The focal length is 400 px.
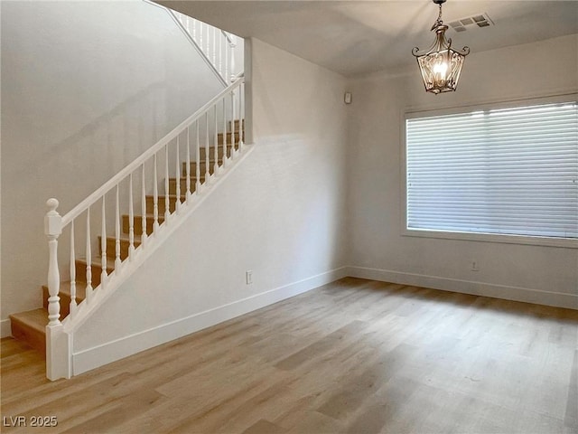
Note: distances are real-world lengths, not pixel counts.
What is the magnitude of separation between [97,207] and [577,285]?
16.6 ft

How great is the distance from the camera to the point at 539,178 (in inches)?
171

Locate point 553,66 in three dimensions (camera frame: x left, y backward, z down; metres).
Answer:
(-2.81, -4.21, -1.60)

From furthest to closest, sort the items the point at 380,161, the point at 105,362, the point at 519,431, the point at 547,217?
1. the point at 380,161
2. the point at 547,217
3. the point at 105,362
4. the point at 519,431

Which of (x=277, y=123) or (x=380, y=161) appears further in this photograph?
(x=380, y=161)

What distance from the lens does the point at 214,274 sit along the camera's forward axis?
380 centimetres

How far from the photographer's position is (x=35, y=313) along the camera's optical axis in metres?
3.50

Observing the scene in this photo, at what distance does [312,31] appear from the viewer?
12.8 ft

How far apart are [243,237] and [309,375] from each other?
5.68 ft

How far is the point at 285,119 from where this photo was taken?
461 centimetres

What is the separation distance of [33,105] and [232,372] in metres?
2.97

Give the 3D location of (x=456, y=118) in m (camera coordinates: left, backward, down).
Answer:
(-2.06, -4.87, -1.21)

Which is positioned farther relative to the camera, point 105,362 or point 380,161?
point 380,161

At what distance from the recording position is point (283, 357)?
3.02m

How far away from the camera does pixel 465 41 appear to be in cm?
425

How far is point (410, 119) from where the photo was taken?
520 cm

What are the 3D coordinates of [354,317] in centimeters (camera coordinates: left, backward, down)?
(-65, -394, 100)

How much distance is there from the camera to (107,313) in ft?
9.67

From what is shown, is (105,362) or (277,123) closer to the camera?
(105,362)

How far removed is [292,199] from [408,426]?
3.00 m

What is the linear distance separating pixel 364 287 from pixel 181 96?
3341 mm

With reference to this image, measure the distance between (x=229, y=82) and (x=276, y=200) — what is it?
2.00 m

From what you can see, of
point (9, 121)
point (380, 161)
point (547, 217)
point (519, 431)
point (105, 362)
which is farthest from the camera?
point (380, 161)
